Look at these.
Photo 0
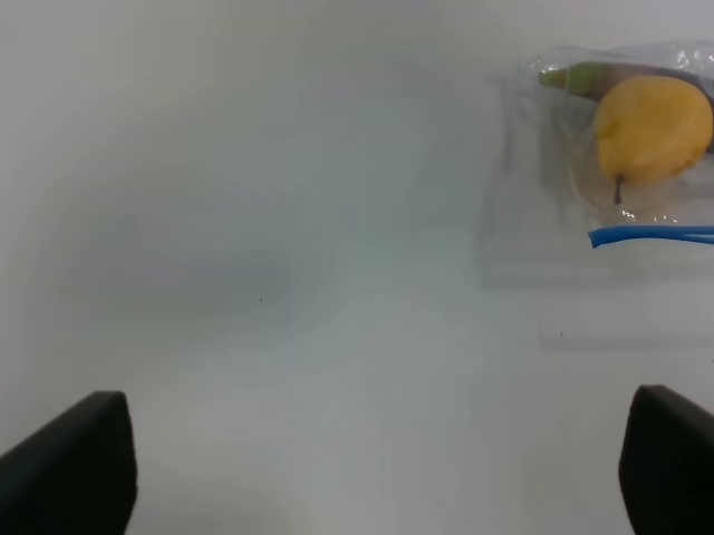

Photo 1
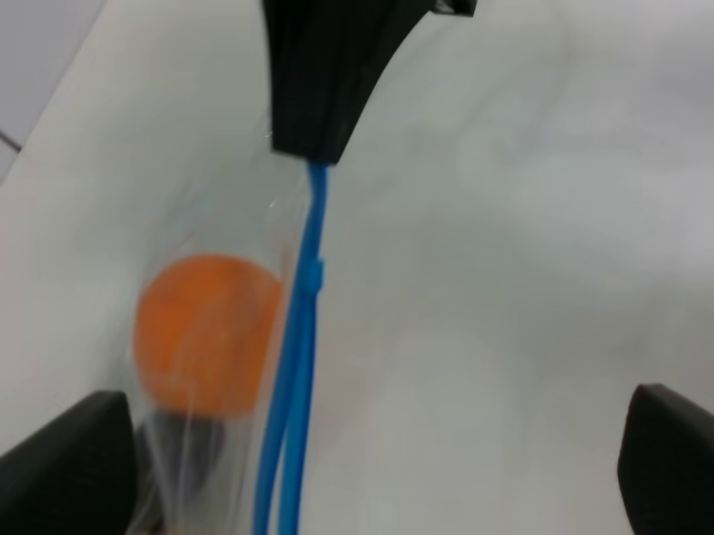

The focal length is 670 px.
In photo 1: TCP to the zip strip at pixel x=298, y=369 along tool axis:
229 mm
